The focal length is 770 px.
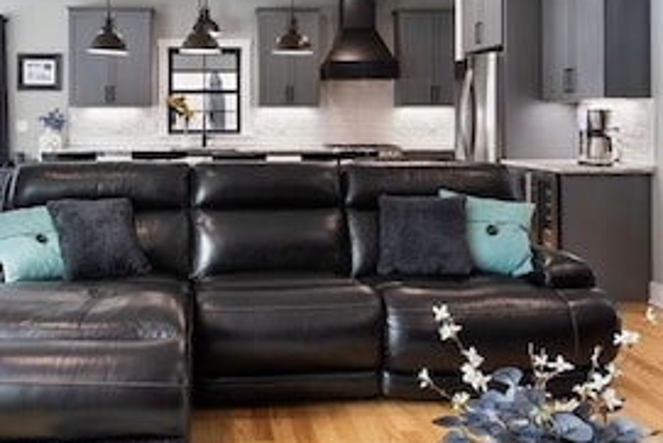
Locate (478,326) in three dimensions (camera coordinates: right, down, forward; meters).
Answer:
(0.59, 0.42, 3.38)

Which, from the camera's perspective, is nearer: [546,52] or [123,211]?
[123,211]

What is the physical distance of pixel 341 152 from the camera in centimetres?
802

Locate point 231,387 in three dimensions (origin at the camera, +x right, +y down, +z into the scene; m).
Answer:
(-0.44, 0.69, 3.36)

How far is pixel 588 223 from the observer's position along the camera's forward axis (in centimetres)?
543

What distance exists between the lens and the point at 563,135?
6.68 m

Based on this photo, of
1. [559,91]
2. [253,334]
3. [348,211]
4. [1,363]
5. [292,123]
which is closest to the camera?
[1,363]

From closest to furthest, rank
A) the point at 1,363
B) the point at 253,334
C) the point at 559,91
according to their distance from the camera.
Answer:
the point at 1,363, the point at 253,334, the point at 559,91

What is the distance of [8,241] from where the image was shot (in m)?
3.42

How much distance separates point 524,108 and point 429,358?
12.4 feet

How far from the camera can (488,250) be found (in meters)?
3.94

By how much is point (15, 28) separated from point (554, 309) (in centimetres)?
689

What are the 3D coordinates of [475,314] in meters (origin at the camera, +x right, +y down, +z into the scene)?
(0.58, 0.37, 3.39)

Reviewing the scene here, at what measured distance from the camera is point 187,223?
12.9 ft

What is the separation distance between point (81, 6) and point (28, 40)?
742 mm

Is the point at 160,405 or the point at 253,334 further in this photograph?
the point at 253,334

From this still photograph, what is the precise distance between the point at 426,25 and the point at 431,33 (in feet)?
0.32

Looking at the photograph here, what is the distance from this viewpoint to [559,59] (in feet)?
20.2

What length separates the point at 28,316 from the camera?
9.02ft

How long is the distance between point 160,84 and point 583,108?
175 inches

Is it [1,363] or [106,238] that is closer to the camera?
[1,363]

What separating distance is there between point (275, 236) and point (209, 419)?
3.35ft

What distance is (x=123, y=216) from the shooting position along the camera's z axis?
12.1 ft
